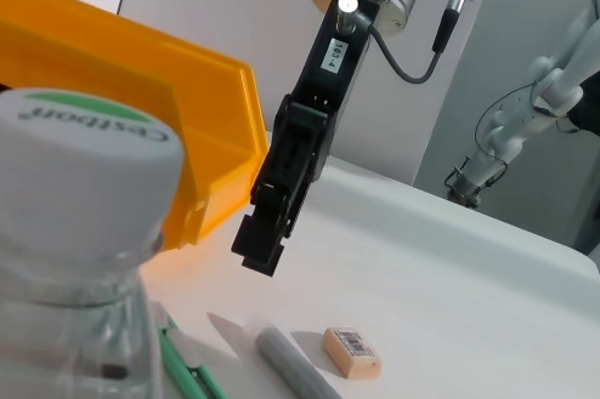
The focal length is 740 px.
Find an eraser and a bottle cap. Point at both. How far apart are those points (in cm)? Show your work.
Eraser: at (351, 353), depth ≈ 41.4 cm
Bottle cap: at (77, 158), depth ≈ 10.9 cm
Offset across the image ≈ 13.0 cm
Depth offset = 41.4 − 10.9 = 30.5 cm
Distance = √(offset across the image² + depth offset²) = √(13.0² + 30.5²) = 33.2 cm
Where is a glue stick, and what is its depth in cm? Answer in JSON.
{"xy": [305, 389], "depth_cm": 37.5}
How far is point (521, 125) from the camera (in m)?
1.917
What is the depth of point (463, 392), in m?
0.439
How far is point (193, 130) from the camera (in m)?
0.547
